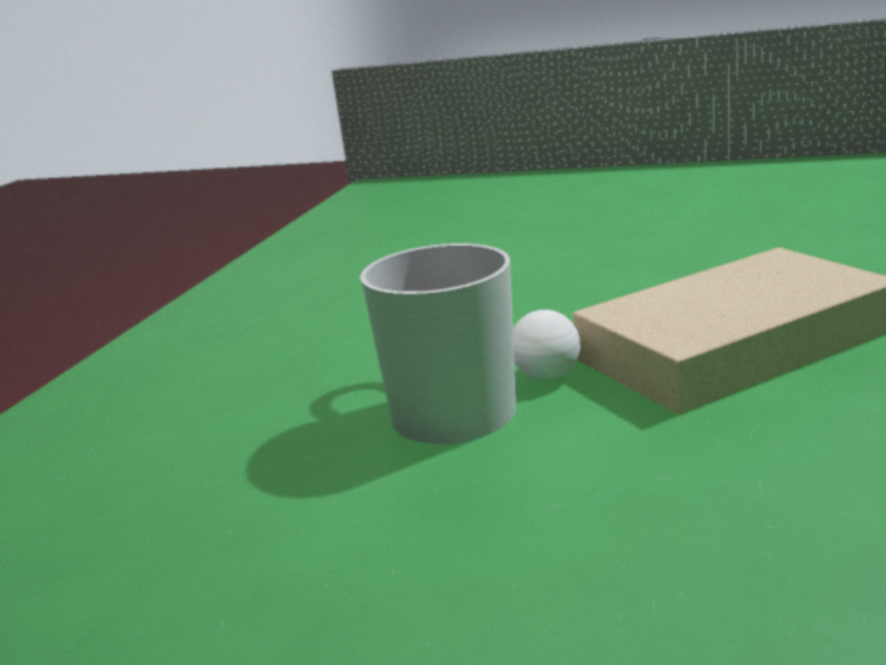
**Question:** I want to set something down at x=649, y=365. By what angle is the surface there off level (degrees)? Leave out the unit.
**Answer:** 90

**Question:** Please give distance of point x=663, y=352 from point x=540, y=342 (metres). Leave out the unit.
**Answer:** 0.073

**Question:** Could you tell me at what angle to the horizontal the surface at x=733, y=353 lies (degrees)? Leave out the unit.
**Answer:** 90

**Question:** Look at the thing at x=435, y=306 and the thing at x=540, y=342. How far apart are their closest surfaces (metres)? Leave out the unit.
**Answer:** 0.009

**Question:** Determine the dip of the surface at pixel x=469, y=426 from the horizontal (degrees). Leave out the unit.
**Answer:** 87

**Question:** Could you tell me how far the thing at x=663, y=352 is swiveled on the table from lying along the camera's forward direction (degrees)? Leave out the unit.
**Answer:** 65

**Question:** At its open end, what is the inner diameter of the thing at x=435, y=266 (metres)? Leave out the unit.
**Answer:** 0.078

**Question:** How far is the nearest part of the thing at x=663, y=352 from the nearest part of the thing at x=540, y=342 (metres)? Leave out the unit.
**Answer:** 0.006

